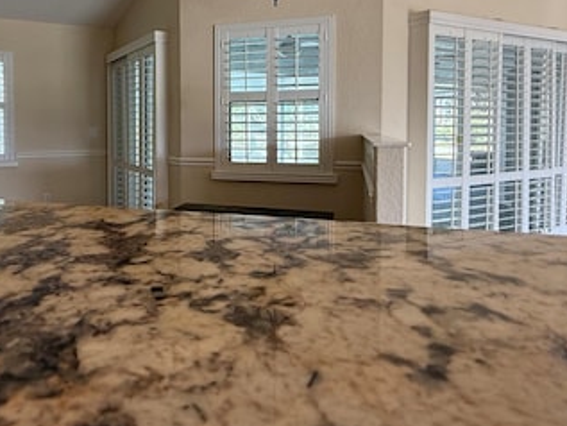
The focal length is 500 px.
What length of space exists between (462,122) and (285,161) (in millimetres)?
1317

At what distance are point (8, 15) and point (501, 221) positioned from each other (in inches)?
187

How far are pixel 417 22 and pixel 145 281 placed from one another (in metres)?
3.46

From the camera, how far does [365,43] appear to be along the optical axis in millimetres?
3482

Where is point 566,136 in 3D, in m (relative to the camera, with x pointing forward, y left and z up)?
(4.86, -2.35, 0.71)

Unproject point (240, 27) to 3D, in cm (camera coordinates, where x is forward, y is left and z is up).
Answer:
(357, 32, 137)

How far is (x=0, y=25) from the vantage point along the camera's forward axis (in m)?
4.34

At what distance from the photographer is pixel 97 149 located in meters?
5.17

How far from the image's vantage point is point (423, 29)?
359cm

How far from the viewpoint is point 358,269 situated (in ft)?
2.42

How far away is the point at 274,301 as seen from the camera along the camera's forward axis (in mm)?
601

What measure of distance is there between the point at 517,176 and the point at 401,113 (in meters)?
1.28

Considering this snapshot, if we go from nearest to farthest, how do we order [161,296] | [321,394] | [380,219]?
[321,394], [161,296], [380,219]

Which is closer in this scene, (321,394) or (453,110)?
(321,394)

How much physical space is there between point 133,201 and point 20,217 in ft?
12.4

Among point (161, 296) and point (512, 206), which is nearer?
point (161, 296)

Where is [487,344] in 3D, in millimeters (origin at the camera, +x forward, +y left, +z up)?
(537, -178, -115)

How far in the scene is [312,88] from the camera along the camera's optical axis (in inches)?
141

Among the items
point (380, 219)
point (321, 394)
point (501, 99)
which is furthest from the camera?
point (501, 99)

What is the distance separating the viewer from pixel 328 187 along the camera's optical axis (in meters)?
3.65

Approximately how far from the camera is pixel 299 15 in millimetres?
3502

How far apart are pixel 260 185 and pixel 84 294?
318 centimetres

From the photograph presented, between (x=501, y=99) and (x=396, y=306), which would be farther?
(x=501, y=99)
